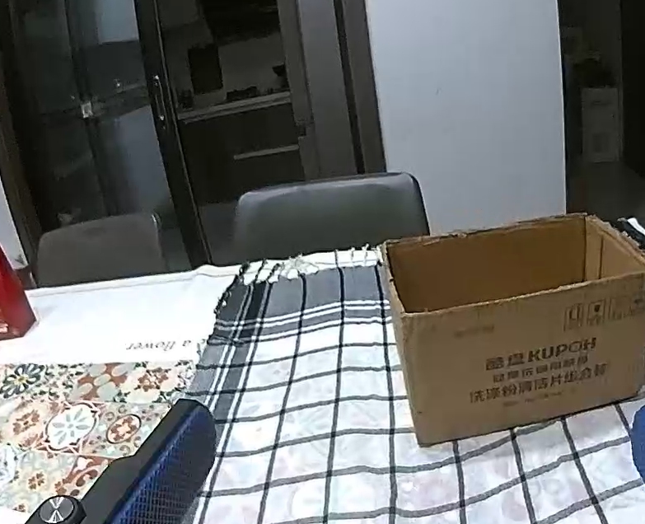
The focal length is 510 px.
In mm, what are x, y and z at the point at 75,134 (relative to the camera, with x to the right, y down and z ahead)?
(-1004, -489, 1808)

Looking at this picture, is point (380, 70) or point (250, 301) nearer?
point (250, 301)

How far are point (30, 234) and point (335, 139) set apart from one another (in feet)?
4.489

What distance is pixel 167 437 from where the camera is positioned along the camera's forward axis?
0.333 feet

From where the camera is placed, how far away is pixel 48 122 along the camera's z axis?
179.9 cm

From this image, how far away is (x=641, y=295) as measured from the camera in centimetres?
37.1

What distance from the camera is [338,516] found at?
397 mm

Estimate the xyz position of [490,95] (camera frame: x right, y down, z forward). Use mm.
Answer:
(506, -521, 1446)

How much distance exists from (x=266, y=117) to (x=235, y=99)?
37.1 centimetres

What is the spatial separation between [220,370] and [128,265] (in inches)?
18.84

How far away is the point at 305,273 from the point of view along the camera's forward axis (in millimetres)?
852

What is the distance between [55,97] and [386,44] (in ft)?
4.296

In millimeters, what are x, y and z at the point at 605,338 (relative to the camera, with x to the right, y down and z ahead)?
(245, 69, 390)

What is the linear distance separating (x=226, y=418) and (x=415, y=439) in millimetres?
216

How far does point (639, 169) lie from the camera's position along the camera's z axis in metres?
2.986

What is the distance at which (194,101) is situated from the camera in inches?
152.07

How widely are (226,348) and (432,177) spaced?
3.597ft

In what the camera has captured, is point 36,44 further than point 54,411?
Yes

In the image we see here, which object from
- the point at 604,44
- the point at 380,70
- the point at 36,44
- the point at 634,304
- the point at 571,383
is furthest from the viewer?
the point at 604,44

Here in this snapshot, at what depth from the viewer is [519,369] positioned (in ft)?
1.329

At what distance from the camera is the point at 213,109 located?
355.4cm

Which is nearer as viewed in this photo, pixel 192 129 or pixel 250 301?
pixel 250 301

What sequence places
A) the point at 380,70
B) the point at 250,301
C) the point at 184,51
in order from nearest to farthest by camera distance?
the point at 250,301
the point at 380,70
the point at 184,51
